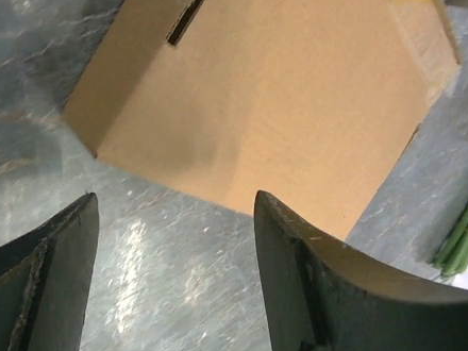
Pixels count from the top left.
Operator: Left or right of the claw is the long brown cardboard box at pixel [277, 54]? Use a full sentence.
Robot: The lateral correction needed for the long brown cardboard box is to the right.
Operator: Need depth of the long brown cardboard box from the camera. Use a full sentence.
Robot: Seen from the camera, the long brown cardboard box lies at a depth of 15.2 centimeters.
